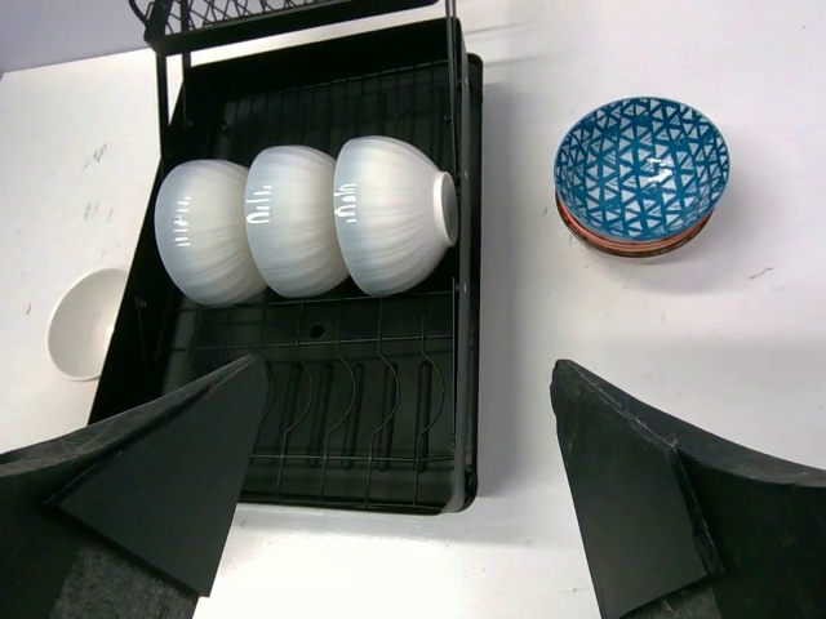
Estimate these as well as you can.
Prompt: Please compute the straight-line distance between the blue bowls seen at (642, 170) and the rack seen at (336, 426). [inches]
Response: Approximately 12.7 inches.

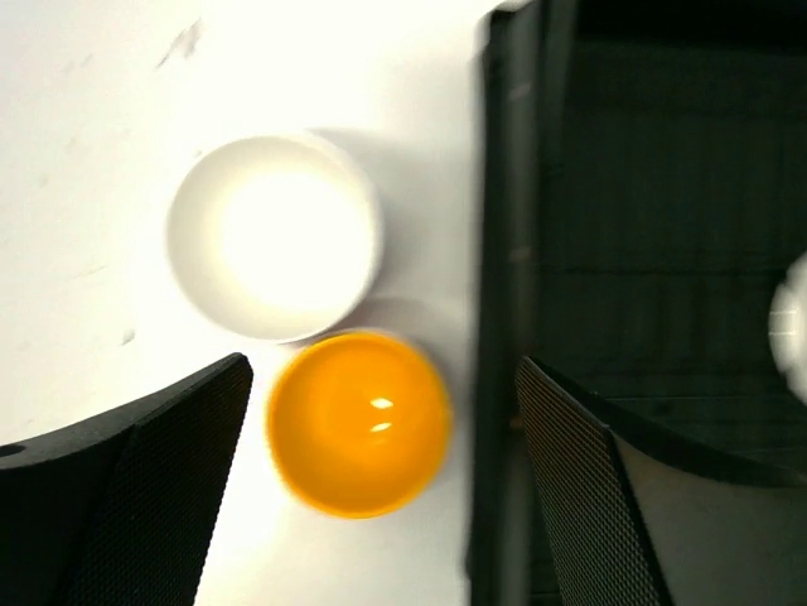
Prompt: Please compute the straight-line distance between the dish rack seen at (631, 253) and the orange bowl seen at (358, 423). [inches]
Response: Approximately 9.0 inches.

